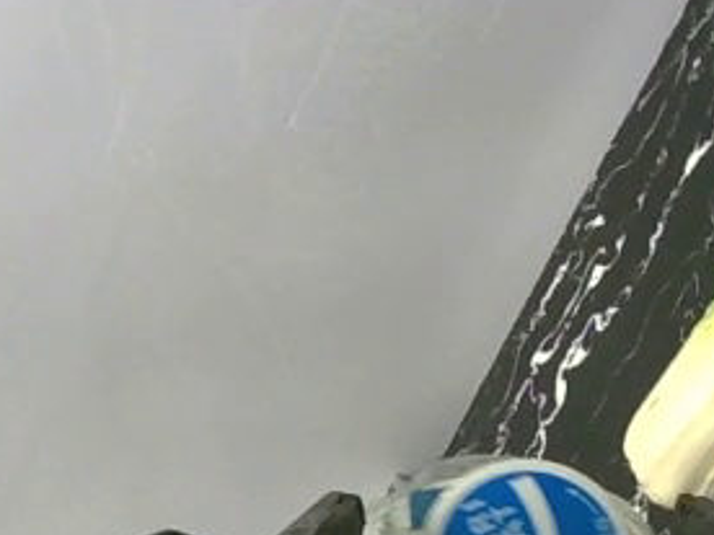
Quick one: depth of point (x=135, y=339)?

79 centimetres or so.

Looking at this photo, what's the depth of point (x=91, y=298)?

77 centimetres, roughly.

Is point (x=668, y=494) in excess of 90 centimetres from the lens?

no

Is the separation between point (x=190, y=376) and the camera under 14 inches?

no

